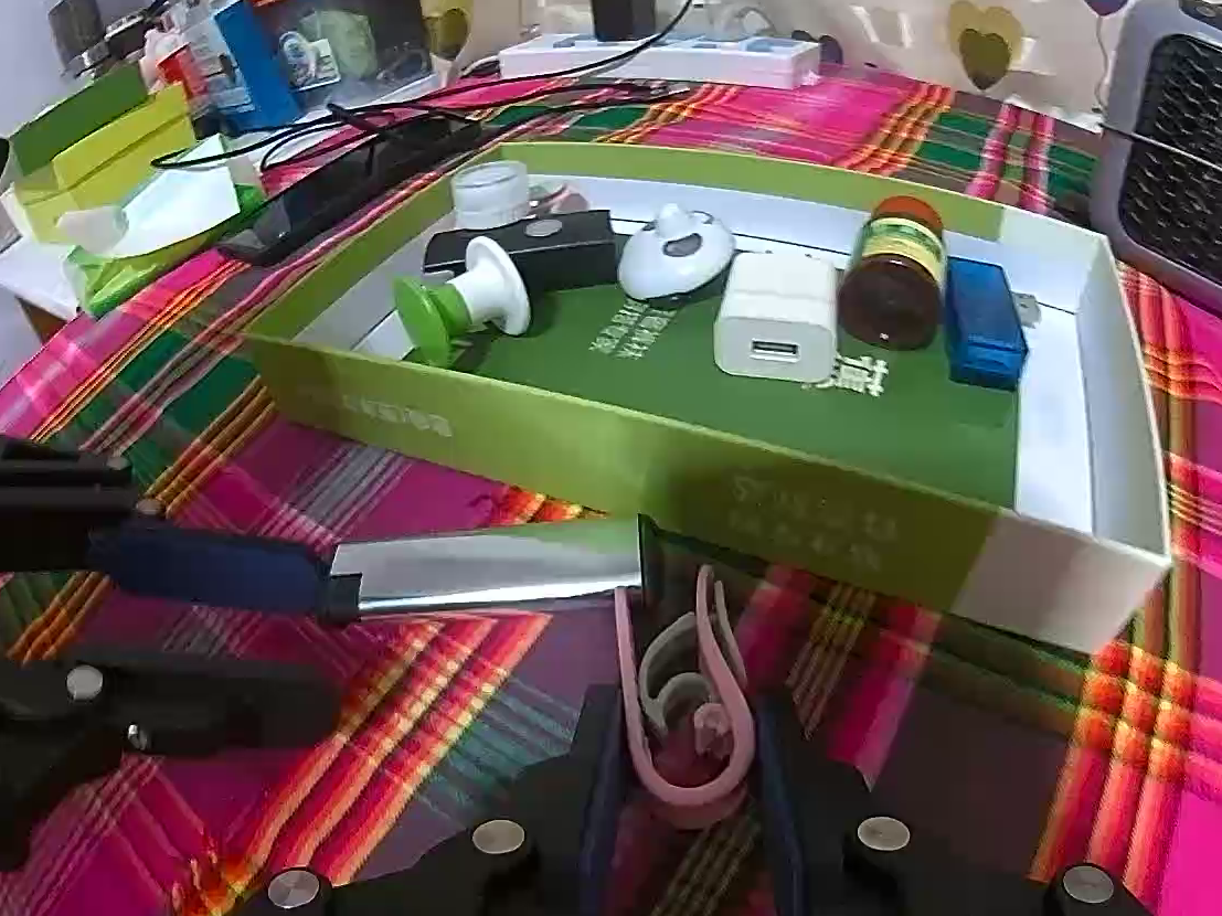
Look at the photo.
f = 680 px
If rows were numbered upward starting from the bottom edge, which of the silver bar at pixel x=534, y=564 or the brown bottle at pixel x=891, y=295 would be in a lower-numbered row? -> the silver bar
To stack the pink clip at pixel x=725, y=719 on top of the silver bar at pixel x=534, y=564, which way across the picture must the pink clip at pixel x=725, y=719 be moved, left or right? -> left
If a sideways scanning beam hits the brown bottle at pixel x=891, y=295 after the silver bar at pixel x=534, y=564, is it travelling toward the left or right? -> right
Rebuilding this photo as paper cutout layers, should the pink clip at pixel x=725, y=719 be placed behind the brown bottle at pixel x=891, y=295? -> no
